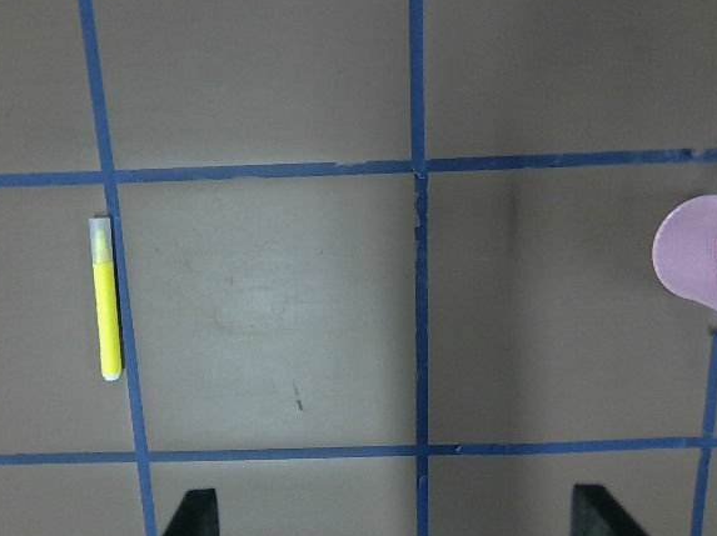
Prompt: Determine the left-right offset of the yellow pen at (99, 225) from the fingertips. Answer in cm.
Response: left 20.7

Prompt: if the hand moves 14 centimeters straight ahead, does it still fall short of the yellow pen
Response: Yes

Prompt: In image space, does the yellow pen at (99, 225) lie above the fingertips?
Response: Yes

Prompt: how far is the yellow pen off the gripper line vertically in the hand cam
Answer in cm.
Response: up 7.5

